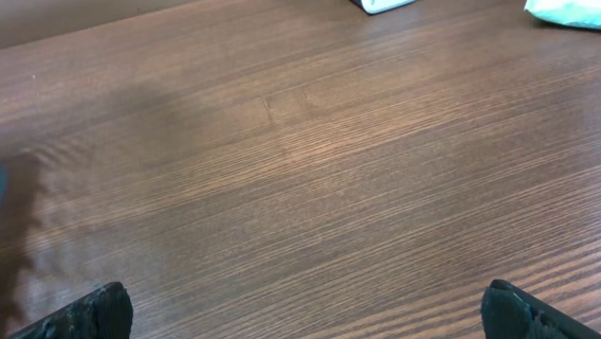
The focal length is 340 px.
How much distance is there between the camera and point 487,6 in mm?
399

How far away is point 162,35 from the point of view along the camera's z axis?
1.487ft

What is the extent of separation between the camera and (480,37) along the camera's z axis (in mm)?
358

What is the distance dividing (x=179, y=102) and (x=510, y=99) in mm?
307

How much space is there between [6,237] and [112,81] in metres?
0.202

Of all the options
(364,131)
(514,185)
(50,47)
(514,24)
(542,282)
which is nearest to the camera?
(542,282)

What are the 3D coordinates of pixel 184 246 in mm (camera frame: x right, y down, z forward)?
(-79, 52, 234)

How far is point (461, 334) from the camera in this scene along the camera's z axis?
0.175m

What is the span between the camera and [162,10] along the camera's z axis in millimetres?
507

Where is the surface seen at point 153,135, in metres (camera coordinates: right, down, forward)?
(-0.134, -0.031, 0.319)

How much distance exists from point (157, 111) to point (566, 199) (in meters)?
0.347

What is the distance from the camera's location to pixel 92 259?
23.7 centimetres

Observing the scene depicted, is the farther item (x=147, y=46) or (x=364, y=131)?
(x=147, y=46)

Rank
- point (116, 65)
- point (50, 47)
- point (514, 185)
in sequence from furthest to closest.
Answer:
point (50, 47) > point (116, 65) > point (514, 185)

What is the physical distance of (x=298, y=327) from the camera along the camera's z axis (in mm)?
188

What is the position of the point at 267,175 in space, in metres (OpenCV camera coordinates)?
(-0.026, 0.005, 0.267)

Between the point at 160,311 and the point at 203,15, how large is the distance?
1.335 feet

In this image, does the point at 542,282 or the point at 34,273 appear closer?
the point at 542,282

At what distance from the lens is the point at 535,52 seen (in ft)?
1.080

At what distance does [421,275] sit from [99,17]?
0.548 meters

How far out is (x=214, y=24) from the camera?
1.494 feet

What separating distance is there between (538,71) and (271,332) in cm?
31.9

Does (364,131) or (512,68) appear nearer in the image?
(364,131)
